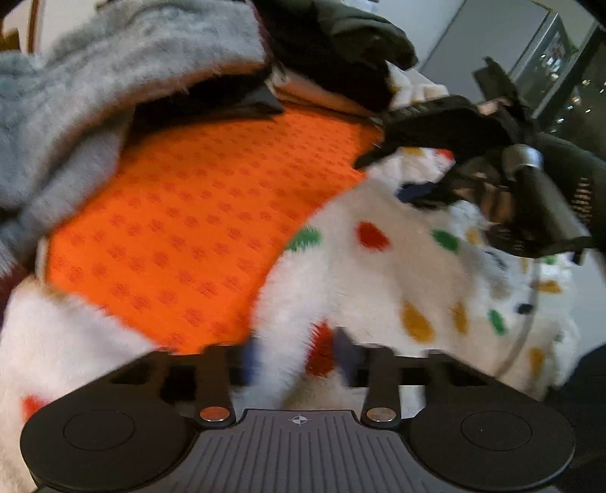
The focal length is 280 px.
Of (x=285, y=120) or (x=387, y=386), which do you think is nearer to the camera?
(x=387, y=386)

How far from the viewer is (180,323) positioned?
15.3 centimetres

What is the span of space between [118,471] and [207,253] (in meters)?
0.17

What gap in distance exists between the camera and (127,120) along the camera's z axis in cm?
17.5

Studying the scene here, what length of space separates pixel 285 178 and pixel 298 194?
0.082 feet

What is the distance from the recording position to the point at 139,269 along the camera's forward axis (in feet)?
0.53

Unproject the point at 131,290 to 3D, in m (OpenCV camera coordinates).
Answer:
(-0.103, 0.016, 0.152)

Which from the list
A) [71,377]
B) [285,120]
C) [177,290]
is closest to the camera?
[71,377]

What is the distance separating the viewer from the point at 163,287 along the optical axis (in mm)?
162

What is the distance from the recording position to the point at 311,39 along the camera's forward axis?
0.985 feet

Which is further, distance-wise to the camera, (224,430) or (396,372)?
(396,372)

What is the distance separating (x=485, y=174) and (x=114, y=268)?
27.8 centimetres

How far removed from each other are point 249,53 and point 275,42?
0.17 meters

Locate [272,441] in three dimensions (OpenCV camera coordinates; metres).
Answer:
(-0.006, 0.037, 0.051)

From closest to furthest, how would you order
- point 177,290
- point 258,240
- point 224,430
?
point 224,430, point 177,290, point 258,240

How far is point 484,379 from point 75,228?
0.789ft

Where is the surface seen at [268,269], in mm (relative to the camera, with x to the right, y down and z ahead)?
(-22, 4, 202)

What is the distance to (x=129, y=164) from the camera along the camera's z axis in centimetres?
20.9

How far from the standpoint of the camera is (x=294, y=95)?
0.37 m

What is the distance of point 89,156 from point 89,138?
0.01m

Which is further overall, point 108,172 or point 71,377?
point 108,172

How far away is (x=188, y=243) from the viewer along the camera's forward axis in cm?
18.9

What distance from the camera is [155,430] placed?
50 millimetres
